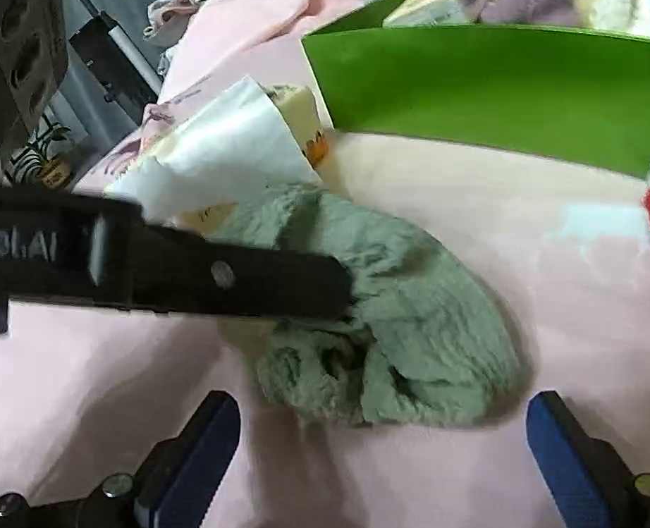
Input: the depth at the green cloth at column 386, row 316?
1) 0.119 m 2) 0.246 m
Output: 1
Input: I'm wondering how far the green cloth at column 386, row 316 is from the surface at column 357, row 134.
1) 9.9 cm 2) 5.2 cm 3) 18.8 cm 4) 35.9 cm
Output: 3
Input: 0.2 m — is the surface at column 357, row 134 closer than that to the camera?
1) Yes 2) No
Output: 2
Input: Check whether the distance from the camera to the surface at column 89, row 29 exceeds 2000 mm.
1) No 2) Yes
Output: 1
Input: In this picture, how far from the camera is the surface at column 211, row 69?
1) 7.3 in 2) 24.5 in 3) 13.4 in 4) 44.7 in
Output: 2
